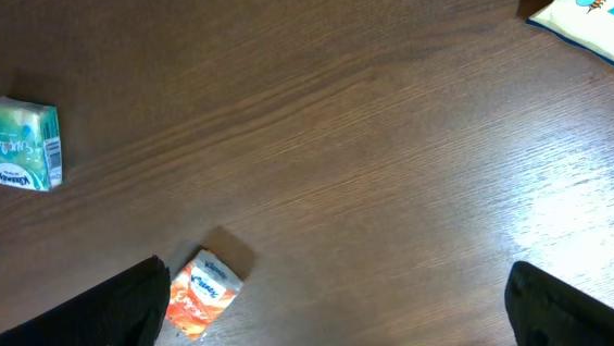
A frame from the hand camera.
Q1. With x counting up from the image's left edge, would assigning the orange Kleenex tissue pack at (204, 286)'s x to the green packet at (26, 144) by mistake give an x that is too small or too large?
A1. too large

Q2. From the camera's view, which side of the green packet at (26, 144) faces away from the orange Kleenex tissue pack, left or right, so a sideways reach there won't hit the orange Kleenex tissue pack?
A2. left

